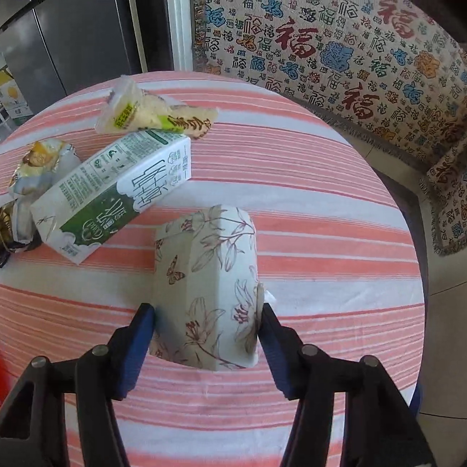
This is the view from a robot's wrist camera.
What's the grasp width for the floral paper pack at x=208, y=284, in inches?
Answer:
around 2.3 in
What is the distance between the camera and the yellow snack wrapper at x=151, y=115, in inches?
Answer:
around 4.3 in
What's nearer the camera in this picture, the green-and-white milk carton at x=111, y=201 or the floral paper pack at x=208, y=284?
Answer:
the floral paper pack
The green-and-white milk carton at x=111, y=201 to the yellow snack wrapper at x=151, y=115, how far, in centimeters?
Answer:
around 5.6 cm
